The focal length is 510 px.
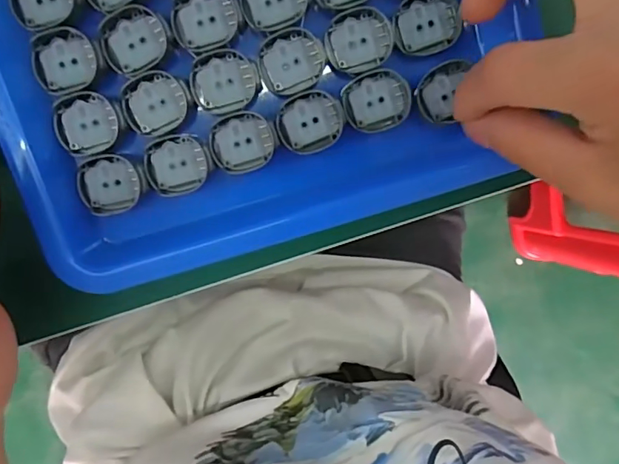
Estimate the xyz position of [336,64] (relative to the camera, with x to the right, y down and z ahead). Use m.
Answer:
(0.012, -0.072, 0.213)

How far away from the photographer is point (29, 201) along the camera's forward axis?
0.20m

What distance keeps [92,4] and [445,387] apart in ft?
0.90

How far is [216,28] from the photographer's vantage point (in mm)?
210

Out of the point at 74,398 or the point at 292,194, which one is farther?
the point at 74,398

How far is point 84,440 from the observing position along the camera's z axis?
1.104ft

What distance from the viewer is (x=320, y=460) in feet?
0.86

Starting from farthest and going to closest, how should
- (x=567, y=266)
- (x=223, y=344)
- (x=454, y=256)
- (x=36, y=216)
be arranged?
1. (x=567, y=266)
2. (x=454, y=256)
3. (x=223, y=344)
4. (x=36, y=216)

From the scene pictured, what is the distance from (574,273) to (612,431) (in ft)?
1.09

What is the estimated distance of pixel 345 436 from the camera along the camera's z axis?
274mm

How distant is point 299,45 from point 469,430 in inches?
7.79

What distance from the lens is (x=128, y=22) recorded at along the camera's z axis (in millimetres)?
207

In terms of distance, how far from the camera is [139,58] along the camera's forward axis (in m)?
0.21

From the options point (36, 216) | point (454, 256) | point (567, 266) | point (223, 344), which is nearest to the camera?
point (36, 216)

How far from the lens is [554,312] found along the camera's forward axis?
3.158 feet

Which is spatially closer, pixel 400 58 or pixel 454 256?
pixel 400 58

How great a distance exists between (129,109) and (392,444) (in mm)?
202

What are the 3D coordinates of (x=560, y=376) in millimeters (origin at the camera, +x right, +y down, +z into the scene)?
(485, 278, 982)

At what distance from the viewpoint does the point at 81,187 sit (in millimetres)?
216

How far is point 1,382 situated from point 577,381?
3.387ft

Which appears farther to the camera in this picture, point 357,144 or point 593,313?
point 593,313

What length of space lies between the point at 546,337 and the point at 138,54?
3.181ft

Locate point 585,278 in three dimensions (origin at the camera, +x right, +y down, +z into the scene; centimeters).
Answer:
(50.8, 8.6, 93.3)
